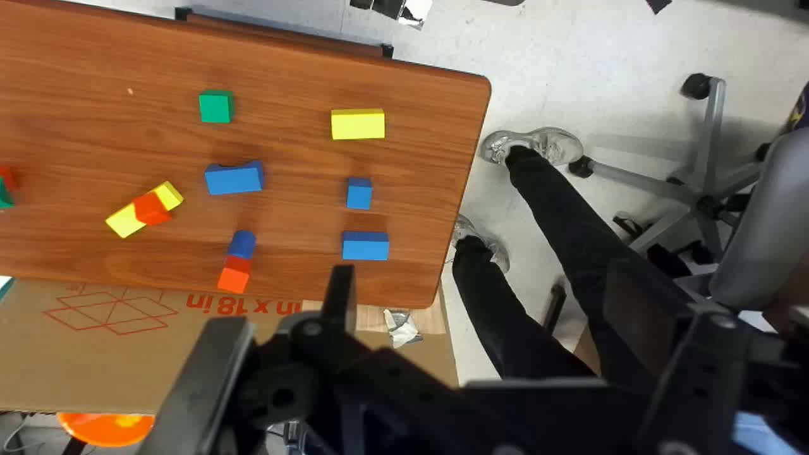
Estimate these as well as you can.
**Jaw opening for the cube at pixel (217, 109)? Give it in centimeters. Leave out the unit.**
3.4

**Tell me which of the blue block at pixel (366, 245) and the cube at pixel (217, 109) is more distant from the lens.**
blue block

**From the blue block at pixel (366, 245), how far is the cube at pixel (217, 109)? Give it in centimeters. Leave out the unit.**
23.3

